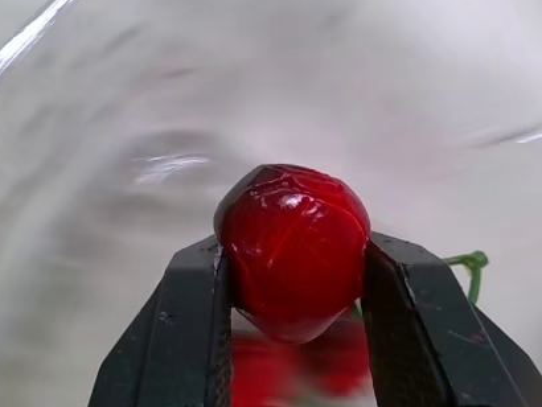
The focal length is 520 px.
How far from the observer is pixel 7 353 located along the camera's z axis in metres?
0.140

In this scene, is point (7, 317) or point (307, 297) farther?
point (7, 317)

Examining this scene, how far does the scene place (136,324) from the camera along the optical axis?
6.7 cm

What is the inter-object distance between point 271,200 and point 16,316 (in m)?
0.100

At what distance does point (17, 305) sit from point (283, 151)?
98mm

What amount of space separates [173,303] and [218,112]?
0.118m

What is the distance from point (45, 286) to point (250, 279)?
3.59 inches

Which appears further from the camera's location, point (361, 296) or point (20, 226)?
point (20, 226)

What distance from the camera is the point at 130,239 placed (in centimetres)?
16.1

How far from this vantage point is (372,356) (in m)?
0.088

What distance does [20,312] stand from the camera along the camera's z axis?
0.474 feet

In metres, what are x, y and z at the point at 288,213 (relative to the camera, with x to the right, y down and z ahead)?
(0.003, 0.002, 0.082)

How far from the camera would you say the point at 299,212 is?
0.082 m

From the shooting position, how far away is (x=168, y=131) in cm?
17.2

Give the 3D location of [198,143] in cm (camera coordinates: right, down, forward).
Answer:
(-2.5, -2.0, 17.4)

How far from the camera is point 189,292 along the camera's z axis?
0.071 metres

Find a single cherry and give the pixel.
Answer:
(291, 237)

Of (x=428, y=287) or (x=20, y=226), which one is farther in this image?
(x=20, y=226)
